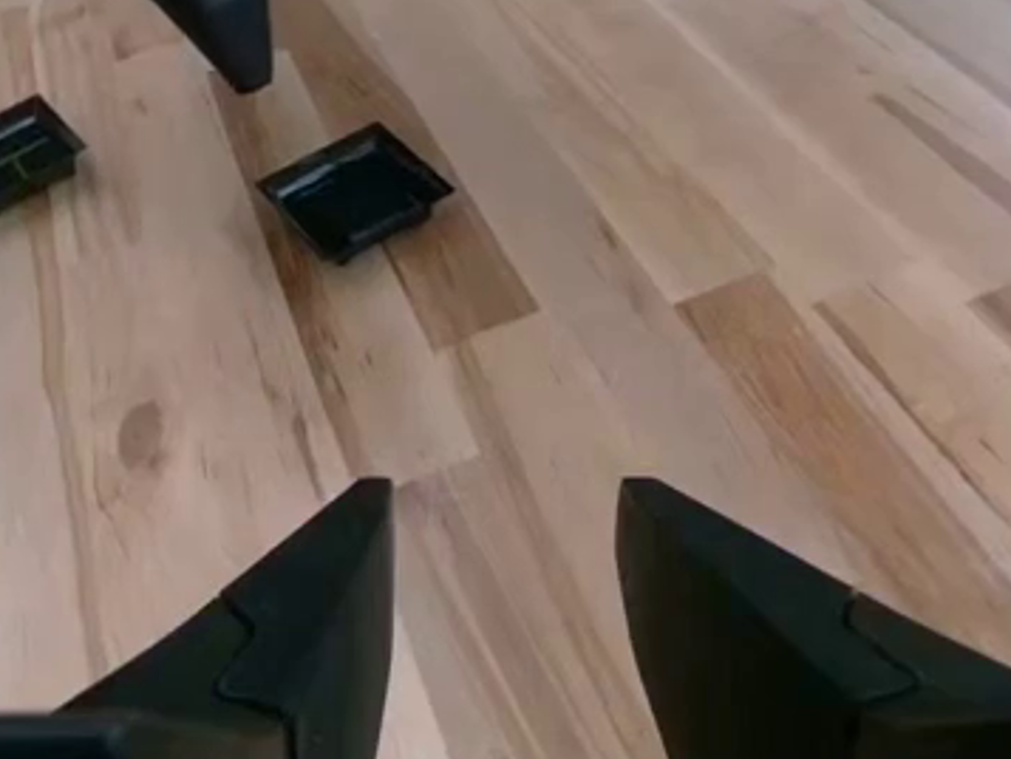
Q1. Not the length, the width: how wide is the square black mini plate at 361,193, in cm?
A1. 5.9 centimeters

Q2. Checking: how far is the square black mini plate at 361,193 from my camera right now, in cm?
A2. 38.4 centimeters

